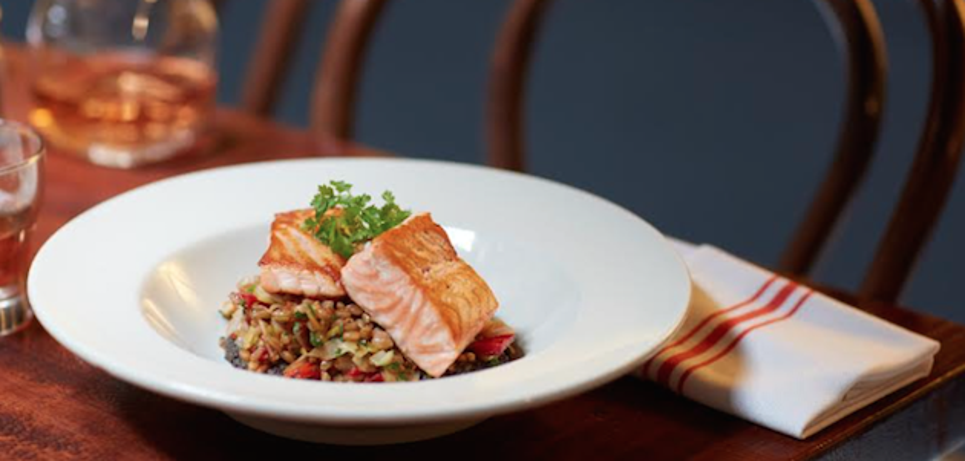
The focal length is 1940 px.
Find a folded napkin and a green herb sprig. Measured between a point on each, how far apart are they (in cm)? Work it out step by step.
Folded napkin: at (780, 349), depth ≈ 87.9 cm
Green herb sprig: at (351, 216), depth ≈ 85.7 cm
Offset across the image ≈ 20.2 cm
Depth offset = 87.9 - 85.7 = 2.2 cm
Straight-line distance = sqrt(offset across the image^2 + depth offset^2) = sqrt(20.2^2 + 2.2^2) = 20.3 cm
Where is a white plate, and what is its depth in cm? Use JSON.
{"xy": [222, 233], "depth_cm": 94.6}
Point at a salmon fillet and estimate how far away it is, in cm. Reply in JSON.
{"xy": [420, 293], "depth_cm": 81.7}
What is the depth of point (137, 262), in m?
0.89
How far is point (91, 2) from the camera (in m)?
1.23
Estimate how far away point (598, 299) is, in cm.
86.0
